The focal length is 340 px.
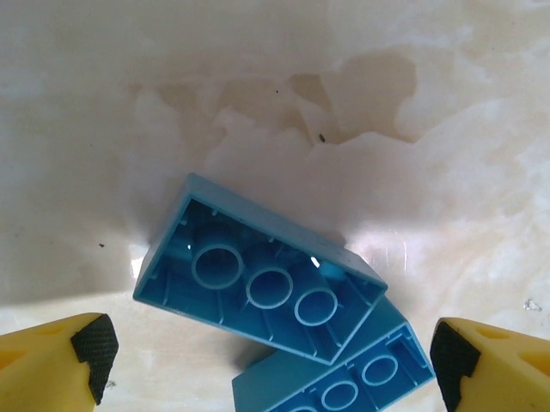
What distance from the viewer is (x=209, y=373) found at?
12.6 centimetres

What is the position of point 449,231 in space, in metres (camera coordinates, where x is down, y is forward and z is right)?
(0.008, 0.126, 0.068)

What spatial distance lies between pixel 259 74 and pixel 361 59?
0.030 meters

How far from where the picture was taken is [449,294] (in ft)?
0.452

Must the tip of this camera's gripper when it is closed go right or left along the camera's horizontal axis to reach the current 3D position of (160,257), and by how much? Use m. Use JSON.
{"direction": "left", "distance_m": 0.029}

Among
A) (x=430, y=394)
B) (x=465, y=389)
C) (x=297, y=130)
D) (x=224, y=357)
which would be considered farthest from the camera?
(x=430, y=394)

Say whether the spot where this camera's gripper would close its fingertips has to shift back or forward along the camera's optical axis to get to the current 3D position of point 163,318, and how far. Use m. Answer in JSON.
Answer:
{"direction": "forward", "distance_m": 0.020}

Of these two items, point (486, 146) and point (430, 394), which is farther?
point (430, 394)

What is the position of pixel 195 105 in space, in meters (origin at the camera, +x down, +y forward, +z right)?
(-0.029, 0.093, -0.020)

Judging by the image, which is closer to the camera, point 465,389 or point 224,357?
point 465,389

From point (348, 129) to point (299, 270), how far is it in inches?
1.80

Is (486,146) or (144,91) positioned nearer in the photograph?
(144,91)

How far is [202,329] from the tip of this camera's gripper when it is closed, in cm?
3.6

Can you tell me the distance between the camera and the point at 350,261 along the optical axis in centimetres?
10.1

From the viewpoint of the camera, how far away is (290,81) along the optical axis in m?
0.096

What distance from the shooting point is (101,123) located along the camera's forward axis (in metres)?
0.089

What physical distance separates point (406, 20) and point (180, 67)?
0.065m

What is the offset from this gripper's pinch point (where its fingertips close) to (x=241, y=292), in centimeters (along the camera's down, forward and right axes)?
(-1.1, 0.1, -0.9)

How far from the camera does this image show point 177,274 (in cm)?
9.0

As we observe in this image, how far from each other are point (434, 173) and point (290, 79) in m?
0.060

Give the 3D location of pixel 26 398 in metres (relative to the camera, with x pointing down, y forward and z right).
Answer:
(0.036, 0.063, -0.046)

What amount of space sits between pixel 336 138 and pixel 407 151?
26mm

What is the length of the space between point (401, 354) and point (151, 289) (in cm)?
8.8

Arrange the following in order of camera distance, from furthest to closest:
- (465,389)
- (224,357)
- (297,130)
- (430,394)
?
(430,394) → (224,357) → (297,130) → (465,389)

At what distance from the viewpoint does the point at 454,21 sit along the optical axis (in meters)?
0.099

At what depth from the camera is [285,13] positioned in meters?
0.089

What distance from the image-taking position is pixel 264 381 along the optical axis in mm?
114
